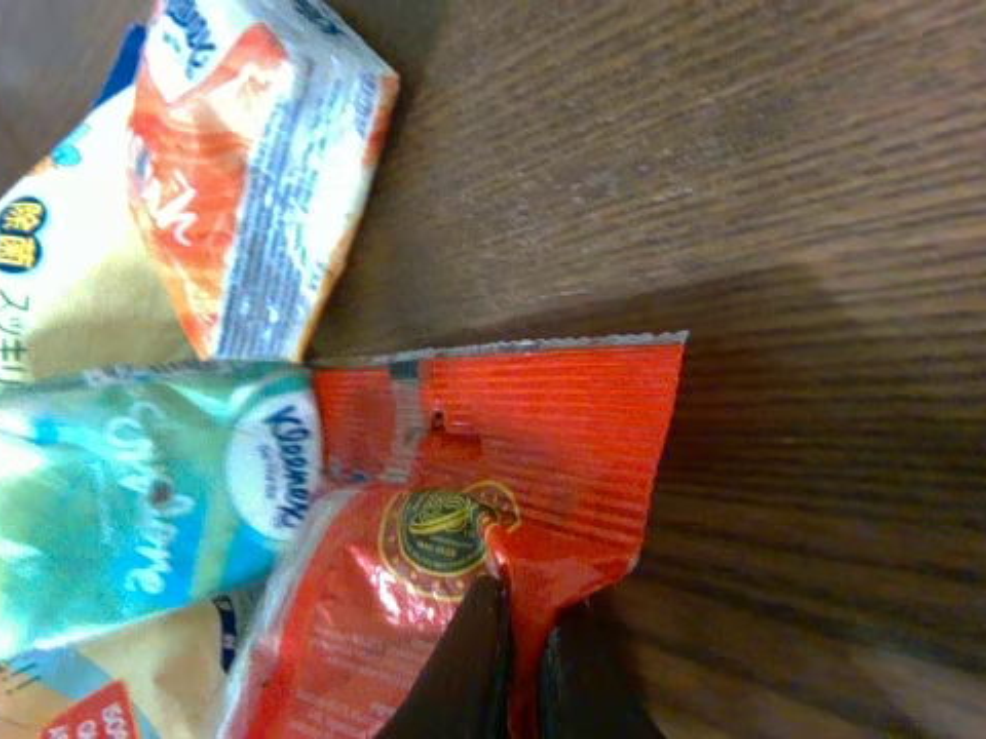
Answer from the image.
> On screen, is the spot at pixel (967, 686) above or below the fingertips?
In the photo, the spot at pixel (967, 686) is below the fingertips.
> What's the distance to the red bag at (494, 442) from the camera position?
Depth: 11.1cm.
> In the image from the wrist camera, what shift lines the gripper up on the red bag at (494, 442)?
That's 0.5cm to the left and 1.3cm up.
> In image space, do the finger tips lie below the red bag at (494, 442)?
Yes.
